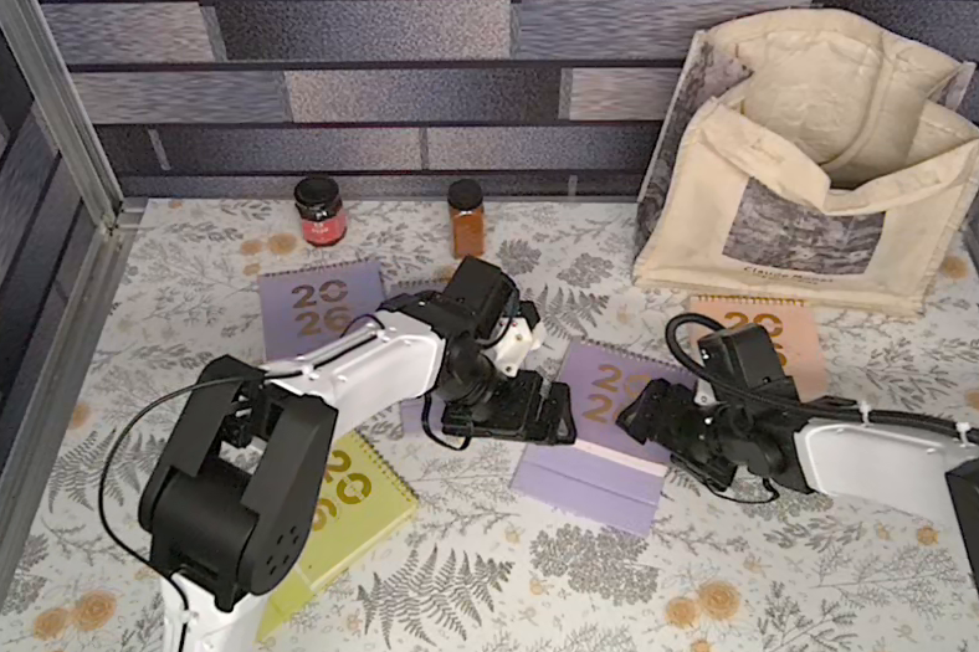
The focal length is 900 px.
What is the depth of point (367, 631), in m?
0.873
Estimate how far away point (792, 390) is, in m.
0.785
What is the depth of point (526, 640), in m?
0.870
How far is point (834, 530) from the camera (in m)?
0.936
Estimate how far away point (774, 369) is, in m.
0.785
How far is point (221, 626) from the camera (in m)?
0.571
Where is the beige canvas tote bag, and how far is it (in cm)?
(833, 157), 112.2 cm
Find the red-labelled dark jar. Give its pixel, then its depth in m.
(321, 211), 1.130 m
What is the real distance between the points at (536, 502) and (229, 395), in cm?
47.6
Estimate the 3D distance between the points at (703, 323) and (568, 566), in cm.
28.1
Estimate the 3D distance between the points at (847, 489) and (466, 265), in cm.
37.8
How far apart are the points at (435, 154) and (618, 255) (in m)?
0.281
